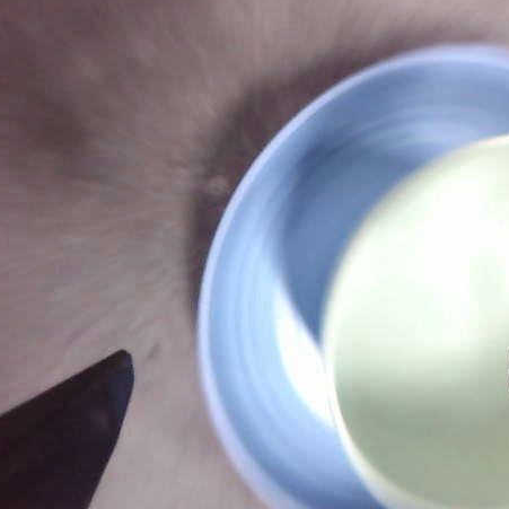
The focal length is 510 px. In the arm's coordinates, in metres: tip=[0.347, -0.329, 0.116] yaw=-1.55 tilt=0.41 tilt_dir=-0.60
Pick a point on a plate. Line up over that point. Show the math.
Plate: at (254, 306)
Spot straight below the gripper: (276, 307)
Gap right in the image ~ -0.009 m
Gap up in the image ~ 0.001 m
Image right, in the arm's axes = (cos(yaw), sin(yaw)) = (cos(-1.55), sin(-1.55)) = (0.021, -1.000)
Image up, in the arm's axes = (-sin(yaw), cos(yaw)) = (1.000, 0.021)
Move = gap right * image right + gap up * image up = -0.009 * (0.021, -1.000) + 0.001 * (1.000, 0.021) = (0.001, 0.009) m
Goal = tip + move = (0.347, -0.329) + (0.001, 0.009) = (0.348, -0.320) m
Length of the move = sqrt(0.001**2 + 0.009**2) = 0.009 m
Lined up before moving (within 0.02 m)? 0.009 < 0.02, so yes
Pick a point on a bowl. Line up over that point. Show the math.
Bowl: at (485, 317)
Spot straight below the gripper: (276, 307)
Gap right in the image ~ 0.095 m
Gap up in the image ~ -0.010 m
Image right, in the arm's axes = (cos(yaw), sin(yaw)) = (cos(-1.55), sin(-1.55)) = (0.021, -1.000)
Image up, in the arm's axes = (-sin(yaw), cos(yaw)) = (1.000, 0.021)
Move = gap right * image right + gap up * image up = 0.095 * (0.021, -1.000) + (-0.010) * (1.000, 0.021) = (-0.008, -0.095) m
Goal = tip + move = (0.347, -0.329) + (-0.008, -0.095) = (0.339, -0.424) m
Length of the move = sqrt((-0.008)**2 + (-0.095)**2) = 0.095 m
Lined up before moving (within 0.02 m)? 0.095 >= 0.02, so no
